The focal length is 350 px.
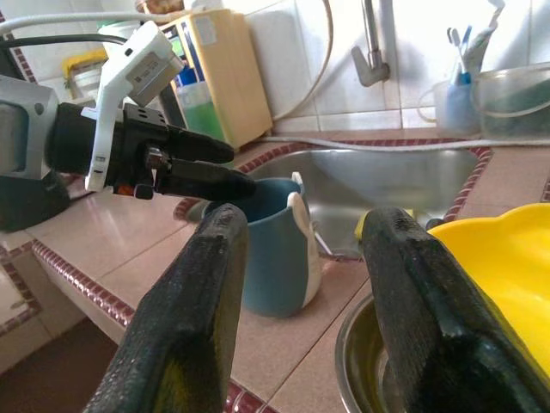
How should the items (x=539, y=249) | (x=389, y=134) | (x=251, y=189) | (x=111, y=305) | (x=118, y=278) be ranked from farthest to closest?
(x=389, y=134)
(x=118, y=278)
(x=111, y=305)
(x=251, y=189)
(x=539, y=249)

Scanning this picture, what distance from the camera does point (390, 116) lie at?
0.661 meters

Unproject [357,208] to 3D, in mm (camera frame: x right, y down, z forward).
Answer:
(163, 16, 686)

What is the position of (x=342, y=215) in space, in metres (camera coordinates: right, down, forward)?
(0.135, 0.030, 0.703)

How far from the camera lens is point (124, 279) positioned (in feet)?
1.326

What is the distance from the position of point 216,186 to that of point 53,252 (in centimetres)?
42.0

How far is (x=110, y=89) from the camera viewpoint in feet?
0.648

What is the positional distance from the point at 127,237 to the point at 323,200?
39.2 centimetres

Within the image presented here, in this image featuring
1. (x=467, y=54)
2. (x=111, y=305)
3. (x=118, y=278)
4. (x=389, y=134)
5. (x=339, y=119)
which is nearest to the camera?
(x=111, y=305)

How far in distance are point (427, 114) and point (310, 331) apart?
1.624ft

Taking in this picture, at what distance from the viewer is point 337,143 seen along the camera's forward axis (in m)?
0.671

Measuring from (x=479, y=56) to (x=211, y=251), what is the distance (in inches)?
21.65

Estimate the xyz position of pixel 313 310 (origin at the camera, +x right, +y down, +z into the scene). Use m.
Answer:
(0.030, 0.089, 0.279)

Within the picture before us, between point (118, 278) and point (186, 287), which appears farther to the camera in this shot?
point (118, 278)

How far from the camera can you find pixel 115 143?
213 millimetres

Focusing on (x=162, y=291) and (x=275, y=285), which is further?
(x=275, y=285)

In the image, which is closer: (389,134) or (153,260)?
(153,260)

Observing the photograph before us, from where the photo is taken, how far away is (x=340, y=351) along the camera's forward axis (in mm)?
201

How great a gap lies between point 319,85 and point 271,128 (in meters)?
0.180

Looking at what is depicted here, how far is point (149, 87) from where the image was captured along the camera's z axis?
20.9cm

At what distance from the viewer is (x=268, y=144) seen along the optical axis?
781 millimetres

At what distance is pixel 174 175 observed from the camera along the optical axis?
9.07 inches

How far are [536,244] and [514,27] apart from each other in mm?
451
